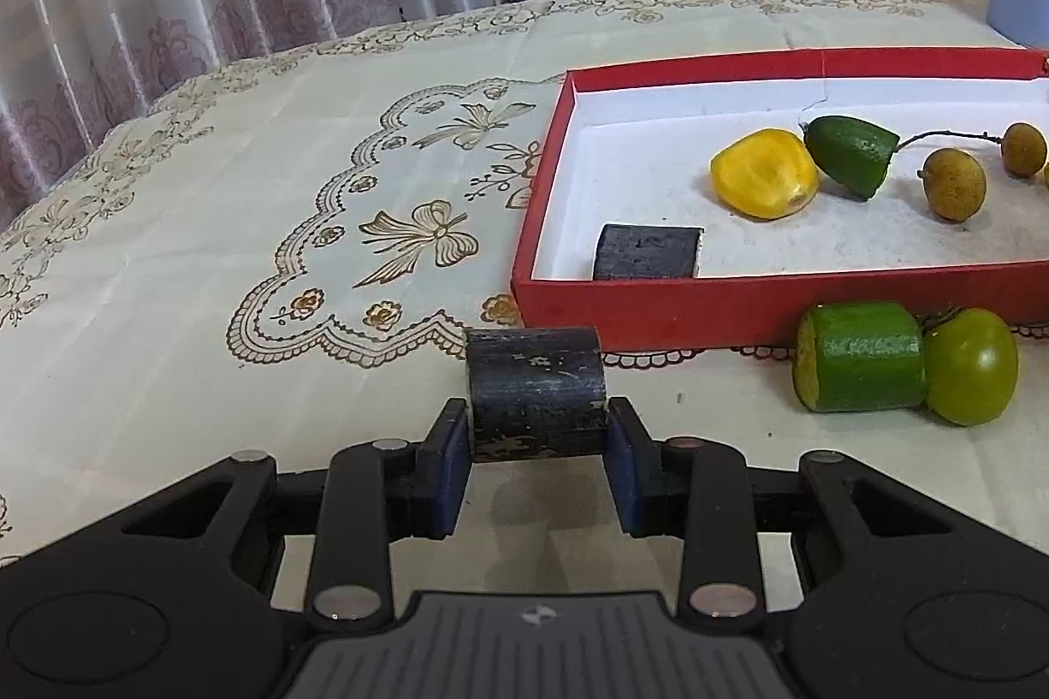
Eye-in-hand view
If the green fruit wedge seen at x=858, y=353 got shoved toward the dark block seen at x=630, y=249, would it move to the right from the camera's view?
No
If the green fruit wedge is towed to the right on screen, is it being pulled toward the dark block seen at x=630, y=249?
No
